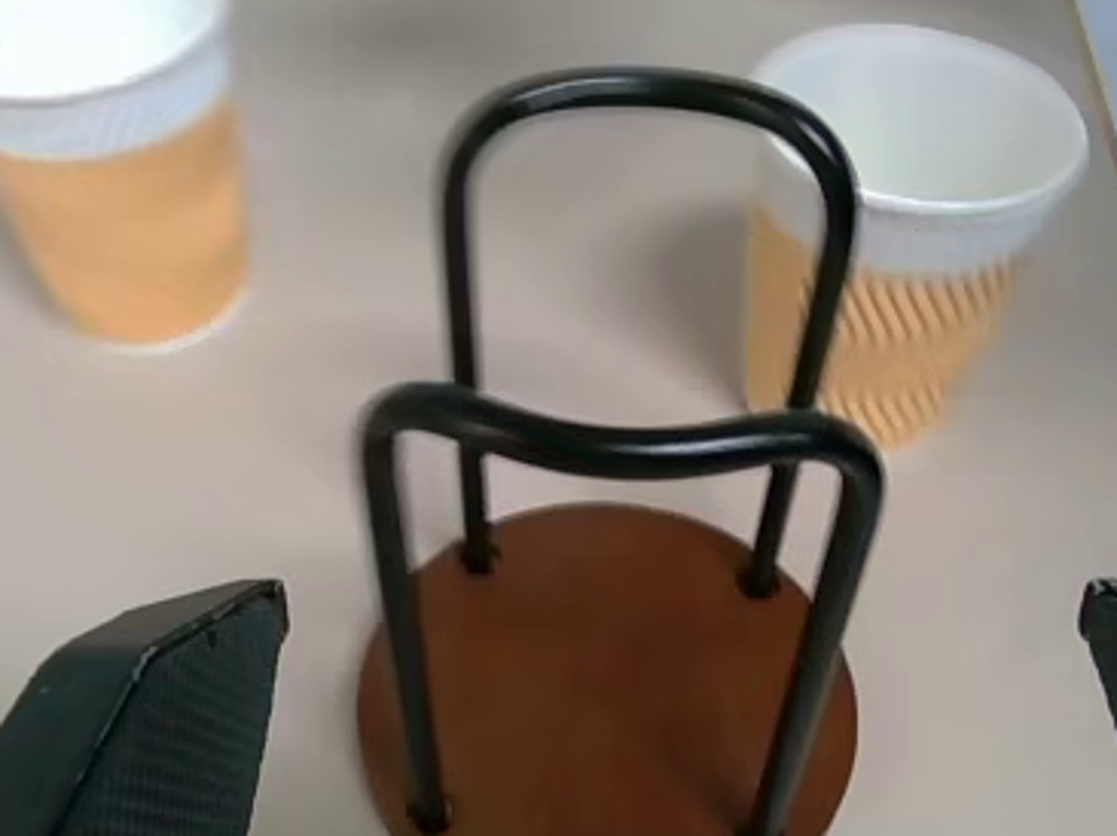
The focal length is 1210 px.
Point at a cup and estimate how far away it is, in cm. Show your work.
Pixel: (135, 166)
Opposite edges: (1, 202), (231, 69)
Apparent size = sqrt((231 - 1)^2 + (202 - 69)^2) = 266 px
Physical size: about 6.8 cm
Depth = focal length * physical size / apparent size = 1210 * 6.8 / 266 = 30.9 cm
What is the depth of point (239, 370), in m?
0.330
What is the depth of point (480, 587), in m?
0.274
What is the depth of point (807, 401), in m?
0.227
